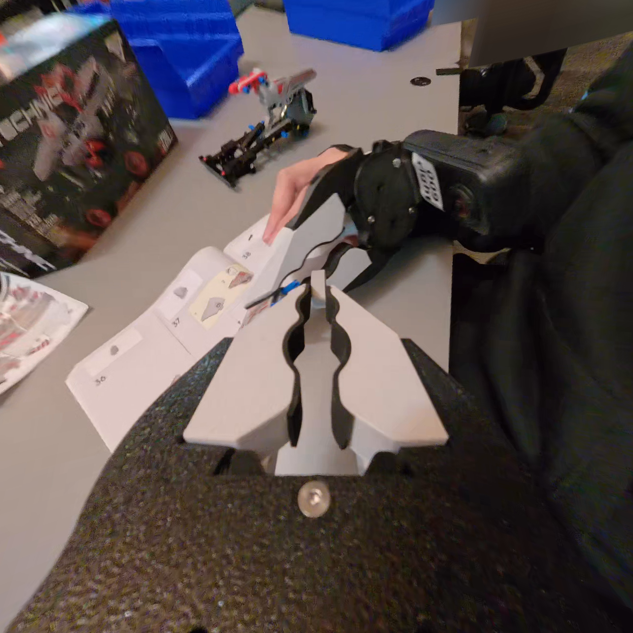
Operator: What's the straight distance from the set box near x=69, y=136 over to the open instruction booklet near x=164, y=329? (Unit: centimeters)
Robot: 23.8 cm
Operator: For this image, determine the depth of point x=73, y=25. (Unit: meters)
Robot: 0.301 m
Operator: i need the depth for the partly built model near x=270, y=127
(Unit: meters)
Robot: 0.376 m
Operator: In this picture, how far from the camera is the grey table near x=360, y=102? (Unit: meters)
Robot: 0.450 m
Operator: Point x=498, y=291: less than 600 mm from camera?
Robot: yes
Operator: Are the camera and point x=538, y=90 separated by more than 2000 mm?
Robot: no
